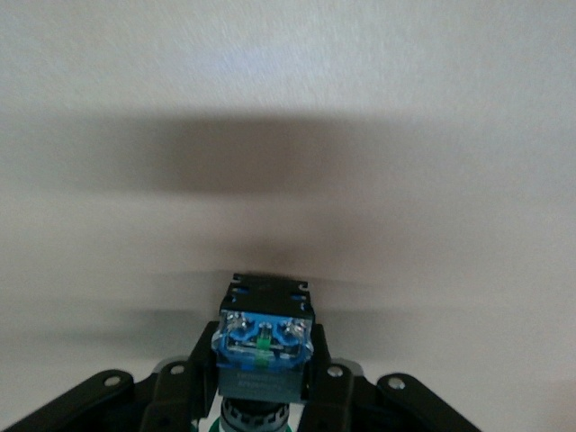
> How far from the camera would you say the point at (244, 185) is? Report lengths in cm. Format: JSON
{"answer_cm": 14.0}
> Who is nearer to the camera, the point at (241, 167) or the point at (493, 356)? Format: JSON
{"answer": "point at (241, 167)"}
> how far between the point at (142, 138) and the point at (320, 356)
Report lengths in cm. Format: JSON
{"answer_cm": 10.7}
